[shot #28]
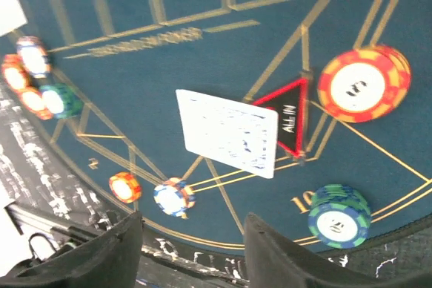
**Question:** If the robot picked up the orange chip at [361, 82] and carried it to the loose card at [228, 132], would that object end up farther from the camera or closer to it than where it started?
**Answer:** farther

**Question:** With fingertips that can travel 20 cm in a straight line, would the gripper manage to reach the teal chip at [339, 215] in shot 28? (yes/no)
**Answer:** yes

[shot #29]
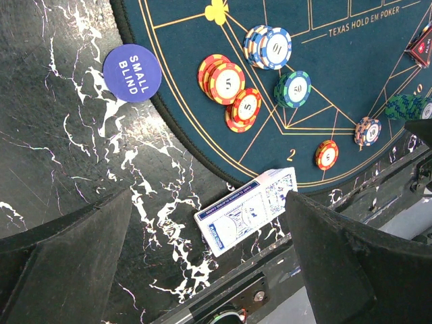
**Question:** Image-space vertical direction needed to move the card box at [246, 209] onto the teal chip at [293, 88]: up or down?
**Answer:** up

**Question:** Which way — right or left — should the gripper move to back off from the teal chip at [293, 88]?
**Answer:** left

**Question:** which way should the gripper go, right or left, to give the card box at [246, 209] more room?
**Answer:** left

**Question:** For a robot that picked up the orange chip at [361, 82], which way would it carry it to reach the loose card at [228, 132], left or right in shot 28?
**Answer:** left

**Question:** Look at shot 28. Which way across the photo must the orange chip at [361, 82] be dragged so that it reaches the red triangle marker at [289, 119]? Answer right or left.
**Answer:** left

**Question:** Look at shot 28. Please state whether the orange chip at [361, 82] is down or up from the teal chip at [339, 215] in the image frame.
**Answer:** up

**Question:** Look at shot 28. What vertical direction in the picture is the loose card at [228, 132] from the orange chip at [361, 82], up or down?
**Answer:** down

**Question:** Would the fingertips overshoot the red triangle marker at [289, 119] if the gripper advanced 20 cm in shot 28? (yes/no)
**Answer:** yes

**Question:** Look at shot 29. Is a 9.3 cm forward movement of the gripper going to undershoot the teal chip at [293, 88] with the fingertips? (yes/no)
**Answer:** yes

